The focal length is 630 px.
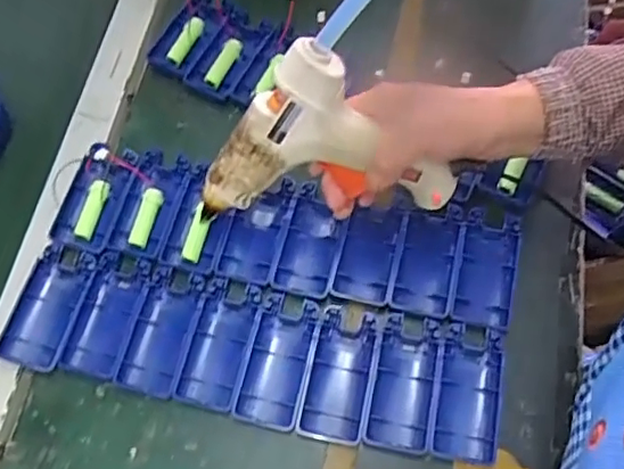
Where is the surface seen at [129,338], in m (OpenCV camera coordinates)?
(-0.138, 0.079, 0.478)

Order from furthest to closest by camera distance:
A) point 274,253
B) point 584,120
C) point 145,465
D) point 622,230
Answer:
point 622,230
point 274,253
point 145,465
point 584,120

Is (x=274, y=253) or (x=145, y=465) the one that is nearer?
(x=145, y=465)

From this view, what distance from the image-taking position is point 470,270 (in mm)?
481

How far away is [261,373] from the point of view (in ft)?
1.513

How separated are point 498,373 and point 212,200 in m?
0.241

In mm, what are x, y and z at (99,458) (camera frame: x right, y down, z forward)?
(-150, 158, 448)

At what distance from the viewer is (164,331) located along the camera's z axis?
487mm

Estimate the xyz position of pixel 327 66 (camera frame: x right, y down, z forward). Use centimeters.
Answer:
(0.9, -10.2, 38.4)

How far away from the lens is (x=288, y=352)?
18.47 inches

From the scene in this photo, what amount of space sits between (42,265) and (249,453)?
218 millimetres

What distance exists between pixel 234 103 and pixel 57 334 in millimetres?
240

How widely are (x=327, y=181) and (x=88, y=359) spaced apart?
0.223 m

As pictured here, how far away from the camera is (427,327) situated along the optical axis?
0.461 meters

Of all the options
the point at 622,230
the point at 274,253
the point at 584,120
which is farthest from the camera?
the point at 622,230

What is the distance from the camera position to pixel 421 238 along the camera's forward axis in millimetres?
498

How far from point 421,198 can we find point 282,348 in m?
0.151

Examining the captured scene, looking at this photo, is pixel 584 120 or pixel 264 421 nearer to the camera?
pixel 584 120

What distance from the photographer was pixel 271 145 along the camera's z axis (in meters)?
0.420

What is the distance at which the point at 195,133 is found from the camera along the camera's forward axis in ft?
1.846

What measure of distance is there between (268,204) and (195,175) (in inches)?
2.53

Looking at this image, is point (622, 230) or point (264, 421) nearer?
point (264, 421)

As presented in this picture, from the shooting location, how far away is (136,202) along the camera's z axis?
1.722 feet
